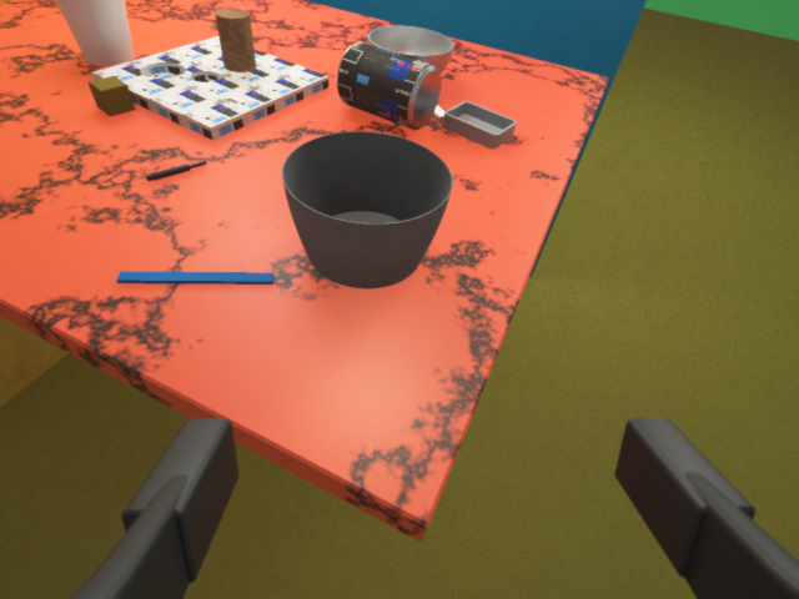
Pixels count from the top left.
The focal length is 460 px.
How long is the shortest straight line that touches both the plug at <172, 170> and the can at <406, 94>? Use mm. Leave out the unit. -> 192
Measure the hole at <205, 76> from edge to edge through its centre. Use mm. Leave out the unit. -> 35
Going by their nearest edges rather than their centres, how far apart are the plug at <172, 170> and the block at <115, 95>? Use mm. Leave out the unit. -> 145
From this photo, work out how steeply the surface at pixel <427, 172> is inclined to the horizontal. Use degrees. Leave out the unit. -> 82
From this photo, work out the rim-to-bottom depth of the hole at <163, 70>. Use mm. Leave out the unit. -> 13
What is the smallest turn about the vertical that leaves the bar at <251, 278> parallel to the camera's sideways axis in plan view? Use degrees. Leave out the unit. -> 5
